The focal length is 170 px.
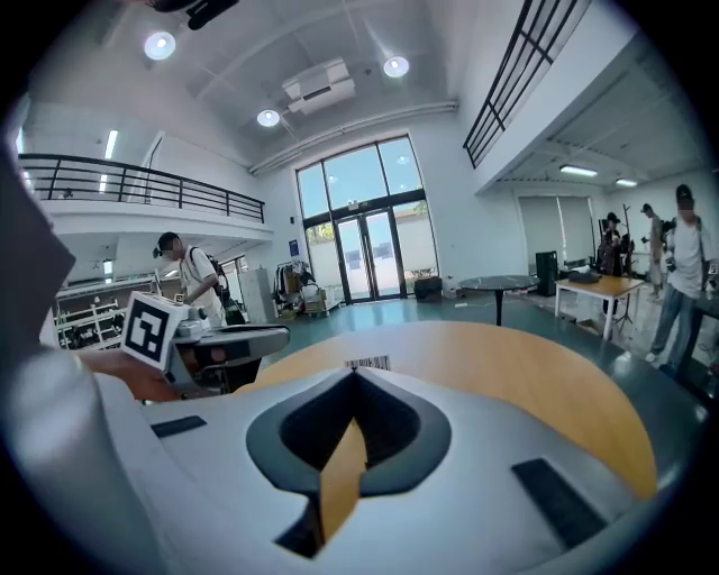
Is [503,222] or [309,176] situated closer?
[503,222]

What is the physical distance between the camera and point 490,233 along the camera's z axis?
3.16 meters

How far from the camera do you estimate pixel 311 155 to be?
12.659 ft

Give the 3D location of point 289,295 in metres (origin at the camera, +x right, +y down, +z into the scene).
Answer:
(-1.756, 0.221, 4.335)

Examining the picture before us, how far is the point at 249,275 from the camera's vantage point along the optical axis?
14.820 feet

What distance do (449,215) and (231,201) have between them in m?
5.34

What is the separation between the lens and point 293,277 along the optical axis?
166.24 inches

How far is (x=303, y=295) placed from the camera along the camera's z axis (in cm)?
377.5

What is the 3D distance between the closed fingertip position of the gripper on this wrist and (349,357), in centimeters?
48.5

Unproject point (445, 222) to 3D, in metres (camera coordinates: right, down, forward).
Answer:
(2.034, -1.464, 3.437)

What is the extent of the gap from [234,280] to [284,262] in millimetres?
2414

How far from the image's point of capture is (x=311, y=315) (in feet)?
13.10

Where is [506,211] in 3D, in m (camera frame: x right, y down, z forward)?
(3.460, -1.747, 2.945)

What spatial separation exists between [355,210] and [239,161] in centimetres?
364.0

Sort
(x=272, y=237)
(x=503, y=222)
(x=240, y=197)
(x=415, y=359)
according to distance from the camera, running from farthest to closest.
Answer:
(x=272, y=237), (x=240, y=197), (x=503, y=222), (x=415, y=359)

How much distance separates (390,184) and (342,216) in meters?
1.46

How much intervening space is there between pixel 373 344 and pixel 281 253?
4.70 metres

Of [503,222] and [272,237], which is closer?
[503,222]

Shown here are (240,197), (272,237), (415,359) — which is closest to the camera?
(415,359)

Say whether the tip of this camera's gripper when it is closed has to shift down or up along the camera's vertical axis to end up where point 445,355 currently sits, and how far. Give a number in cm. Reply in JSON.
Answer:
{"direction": "down", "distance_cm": 14.6}

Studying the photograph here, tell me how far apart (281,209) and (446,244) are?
4.46 m

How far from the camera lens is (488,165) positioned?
2.21 meters

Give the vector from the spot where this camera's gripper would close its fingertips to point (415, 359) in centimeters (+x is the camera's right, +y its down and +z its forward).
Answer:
(18.3, 16.1, 35.7)

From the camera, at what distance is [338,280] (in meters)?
4.51

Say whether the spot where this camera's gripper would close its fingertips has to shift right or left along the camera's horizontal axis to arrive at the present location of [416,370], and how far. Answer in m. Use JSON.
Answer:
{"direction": "right", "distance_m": 0.171}

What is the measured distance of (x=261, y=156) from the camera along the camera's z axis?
3.98 m

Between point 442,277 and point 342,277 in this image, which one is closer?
point 442,277
